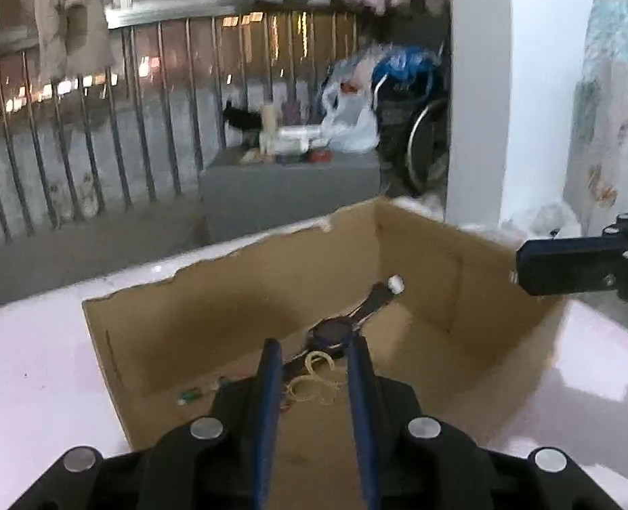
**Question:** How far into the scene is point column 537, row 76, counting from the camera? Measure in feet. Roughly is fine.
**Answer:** 4

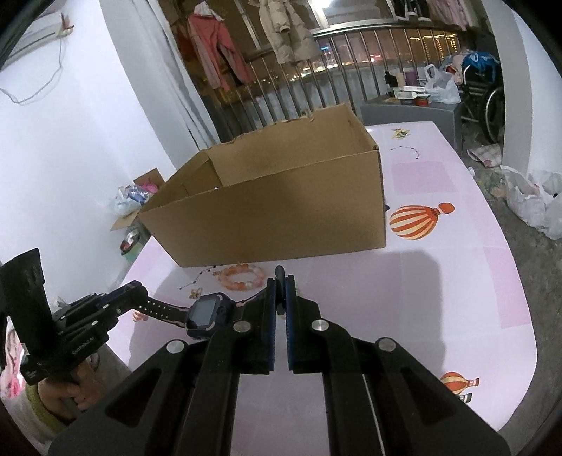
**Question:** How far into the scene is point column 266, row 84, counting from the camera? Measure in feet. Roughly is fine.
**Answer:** 7

